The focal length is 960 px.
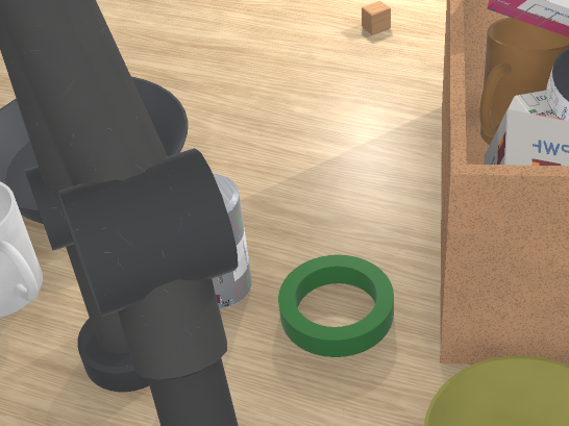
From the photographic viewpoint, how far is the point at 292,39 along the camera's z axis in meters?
1.256

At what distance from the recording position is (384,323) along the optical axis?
2.832 ft

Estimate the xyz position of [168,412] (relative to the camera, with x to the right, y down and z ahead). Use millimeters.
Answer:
(-60, 103, 493)

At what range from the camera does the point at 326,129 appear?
1.110 metres

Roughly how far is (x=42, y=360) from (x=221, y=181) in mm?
236

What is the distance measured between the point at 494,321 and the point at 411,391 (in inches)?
3.77

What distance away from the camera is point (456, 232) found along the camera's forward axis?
740 mm

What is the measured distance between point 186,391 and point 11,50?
9.62 inches

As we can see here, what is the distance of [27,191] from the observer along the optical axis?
1064mm

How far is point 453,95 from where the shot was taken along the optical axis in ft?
2.531

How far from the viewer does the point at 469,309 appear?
798 mm

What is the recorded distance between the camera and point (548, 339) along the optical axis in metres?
0.811

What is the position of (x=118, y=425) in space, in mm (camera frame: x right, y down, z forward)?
(-144, 184, 827)

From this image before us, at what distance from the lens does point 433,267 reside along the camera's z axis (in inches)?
36.87

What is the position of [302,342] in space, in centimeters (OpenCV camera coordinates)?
(1.7, 11.7, 86.6)

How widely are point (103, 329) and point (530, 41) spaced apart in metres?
0.504
